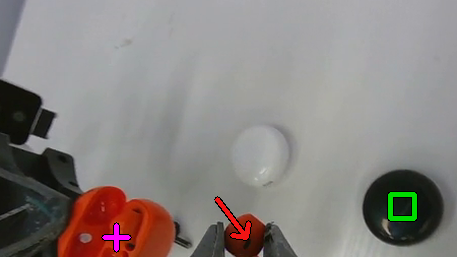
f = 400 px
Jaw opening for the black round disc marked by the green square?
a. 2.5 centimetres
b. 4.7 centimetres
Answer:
b
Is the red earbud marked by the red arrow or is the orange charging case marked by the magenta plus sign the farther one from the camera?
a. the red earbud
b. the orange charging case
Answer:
b
